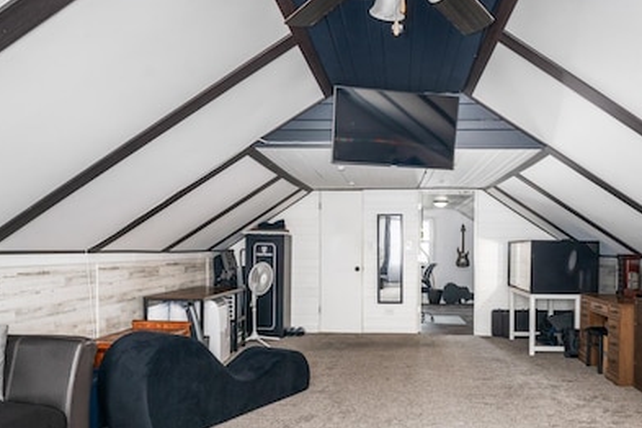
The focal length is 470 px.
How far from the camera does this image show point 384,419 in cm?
369

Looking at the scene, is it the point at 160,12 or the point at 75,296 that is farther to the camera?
the point at 75,296

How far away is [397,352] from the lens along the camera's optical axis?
617 cm

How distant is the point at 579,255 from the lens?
581cm

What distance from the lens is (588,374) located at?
15.9 feet

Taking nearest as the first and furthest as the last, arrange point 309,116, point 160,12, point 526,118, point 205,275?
point 160,12, point 526,118, point 309,116, point 205,275

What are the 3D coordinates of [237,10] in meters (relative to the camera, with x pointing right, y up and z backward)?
(-0.44, 1.12, -2.83)

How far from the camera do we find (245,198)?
620 centimetres

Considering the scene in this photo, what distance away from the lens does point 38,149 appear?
3029mm

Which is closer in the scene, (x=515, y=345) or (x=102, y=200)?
(x=102, y=200)

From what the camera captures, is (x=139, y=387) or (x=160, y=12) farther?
(x=139, y=387)

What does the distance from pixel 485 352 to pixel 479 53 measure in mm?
4116

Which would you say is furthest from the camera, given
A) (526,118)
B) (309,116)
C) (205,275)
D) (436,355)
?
(205,275)

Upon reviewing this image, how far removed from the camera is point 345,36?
330 cm

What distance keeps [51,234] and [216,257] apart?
12.2 ft

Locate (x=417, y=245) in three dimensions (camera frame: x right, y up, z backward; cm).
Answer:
(163, -54, -776)

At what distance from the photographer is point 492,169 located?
18.2 ft

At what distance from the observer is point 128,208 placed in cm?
443

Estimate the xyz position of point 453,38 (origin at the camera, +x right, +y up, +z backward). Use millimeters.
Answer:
(900, 1167, -3196)

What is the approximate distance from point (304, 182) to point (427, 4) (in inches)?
175

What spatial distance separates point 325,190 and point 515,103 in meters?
4.46

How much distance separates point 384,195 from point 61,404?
19.2ft

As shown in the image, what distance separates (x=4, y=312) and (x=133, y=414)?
1271 mm
